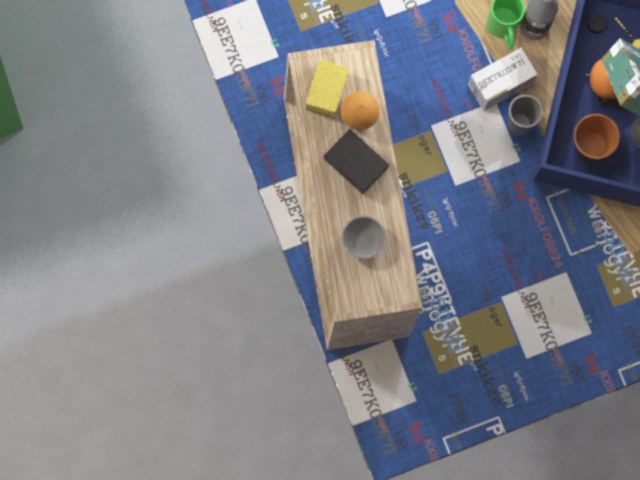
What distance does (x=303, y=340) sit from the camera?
18.942 ft

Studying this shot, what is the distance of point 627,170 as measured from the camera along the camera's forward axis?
5036 mm

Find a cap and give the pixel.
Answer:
[596,24]

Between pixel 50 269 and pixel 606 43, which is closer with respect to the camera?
pixel 606 43

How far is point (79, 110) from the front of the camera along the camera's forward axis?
19.225 ft

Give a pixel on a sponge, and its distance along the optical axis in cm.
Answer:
[326, 88], 466.8 cm

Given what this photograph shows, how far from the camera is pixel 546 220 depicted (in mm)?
5013

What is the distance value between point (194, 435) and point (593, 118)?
1290 millimetres

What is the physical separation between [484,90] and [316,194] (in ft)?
1.65

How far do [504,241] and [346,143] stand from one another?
19.69 inches

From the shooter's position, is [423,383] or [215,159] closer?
[423,383]

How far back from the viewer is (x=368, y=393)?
4932 mm

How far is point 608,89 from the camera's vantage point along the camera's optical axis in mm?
4959

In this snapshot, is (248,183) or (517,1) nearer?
(517,1)

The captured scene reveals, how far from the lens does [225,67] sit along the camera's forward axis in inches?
198.82

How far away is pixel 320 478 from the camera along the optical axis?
18.744ft

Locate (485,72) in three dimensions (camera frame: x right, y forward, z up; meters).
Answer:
(0.324, 4.994, 0.328)

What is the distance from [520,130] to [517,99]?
0.07 metres

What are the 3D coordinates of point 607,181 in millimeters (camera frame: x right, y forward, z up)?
(553, 4909, 113)
